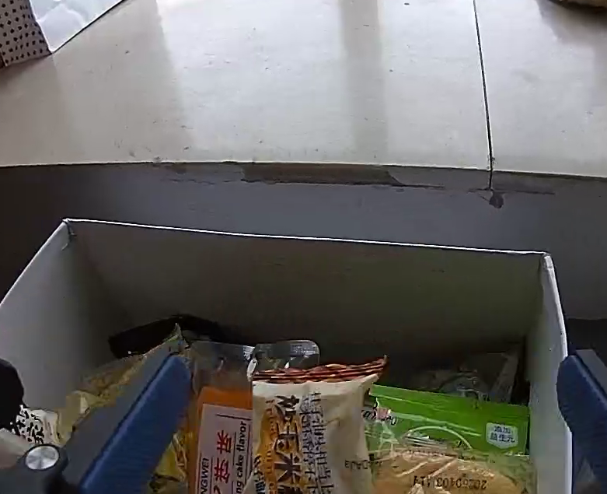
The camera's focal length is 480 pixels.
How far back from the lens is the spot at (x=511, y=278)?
approximately 208 mm

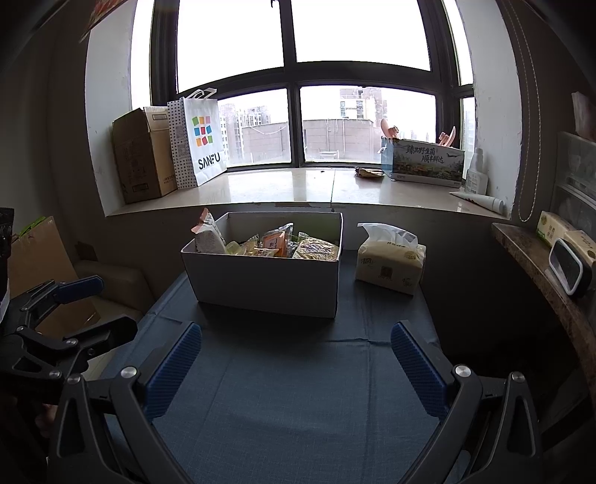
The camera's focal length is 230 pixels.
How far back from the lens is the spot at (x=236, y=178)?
approximately 902 mm

